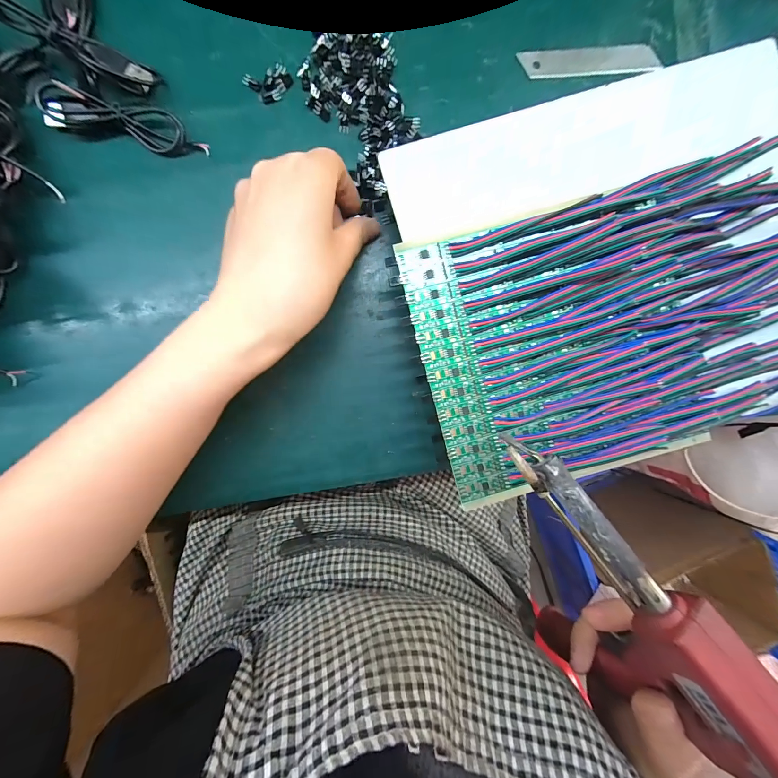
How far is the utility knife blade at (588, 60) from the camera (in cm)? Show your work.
Edge pixels: (521, 67), (658, 57)
Physical size ≈ 9.5 cm
Size in pixels = √((658 - 521)² + (67 - 57)²) = 137 px
Focal length ≈ 340 px
Distance from the camera = focal length · physical size / size in pixels = 340 · 9.5 / 137 = 23.6 cm
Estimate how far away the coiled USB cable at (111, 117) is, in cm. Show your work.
Edge pixels: (34, 97), (208, 146)
Physical size ≈ 11.2 cm
Size in pixels = √((208 - 34)² + (146 - 97)²) = 181 px
Distance from the camera = focal length · physical size / size in pixels = 340 · 11.2 / 181 = 21.0 cm
